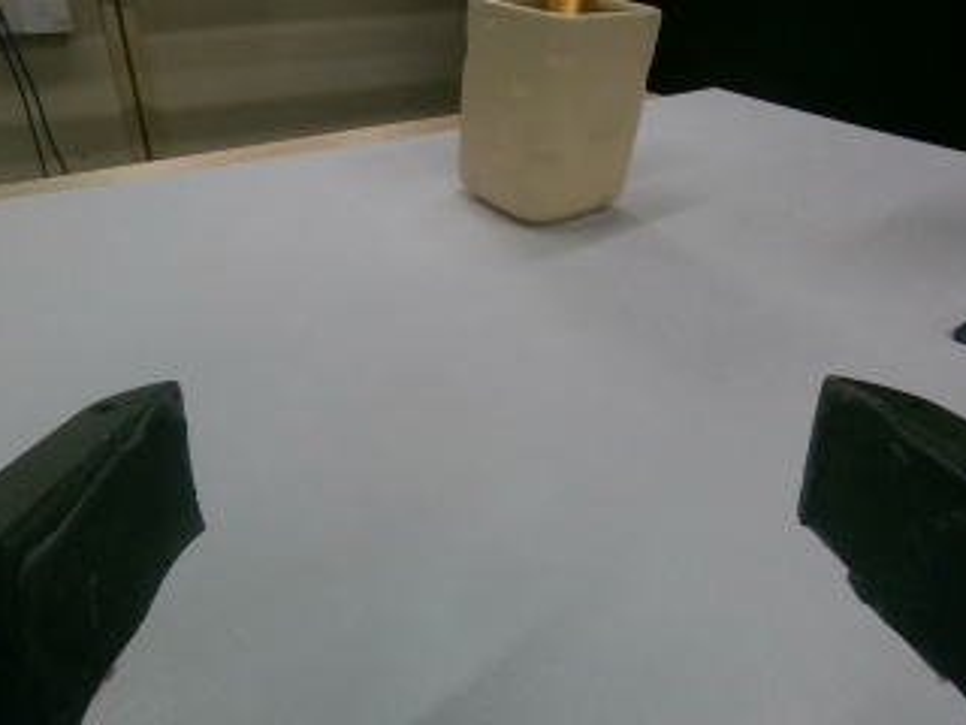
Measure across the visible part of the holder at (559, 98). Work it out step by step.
Real size ≈ 9.6 cm
Edges: (463, 104), (638, 117)
Size in pixels = √((638 − 463)² + (117 − 104)²) = 175 px
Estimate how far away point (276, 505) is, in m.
0.198
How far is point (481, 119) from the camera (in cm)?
36.0
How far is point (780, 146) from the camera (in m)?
0.524
